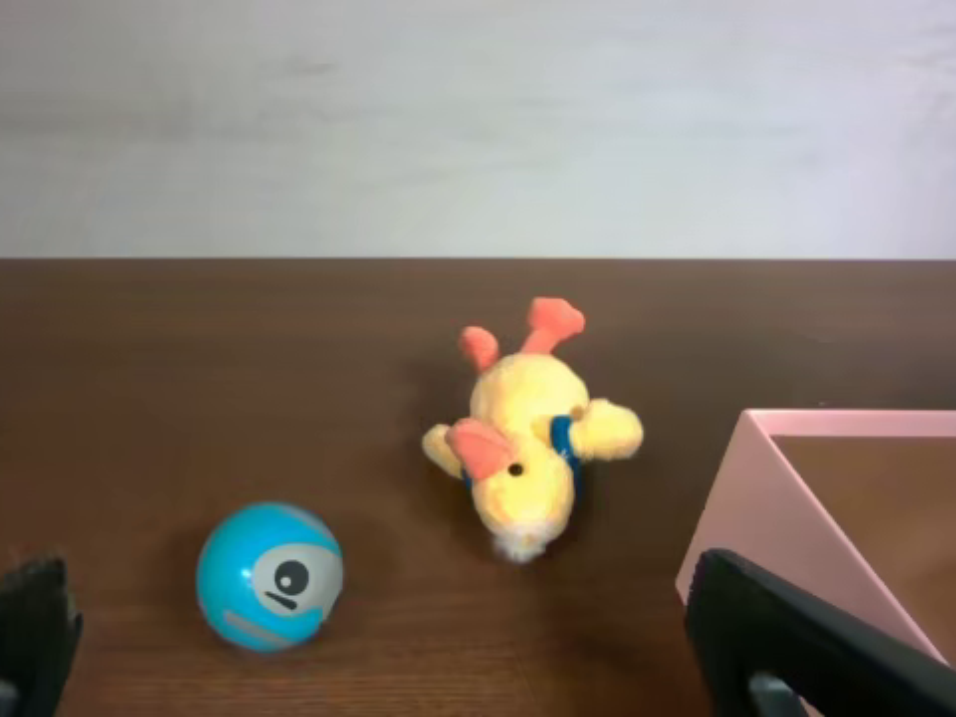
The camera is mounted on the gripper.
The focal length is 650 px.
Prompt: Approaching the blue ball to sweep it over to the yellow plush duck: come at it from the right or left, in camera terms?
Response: left

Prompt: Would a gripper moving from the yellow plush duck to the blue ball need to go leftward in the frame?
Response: yes

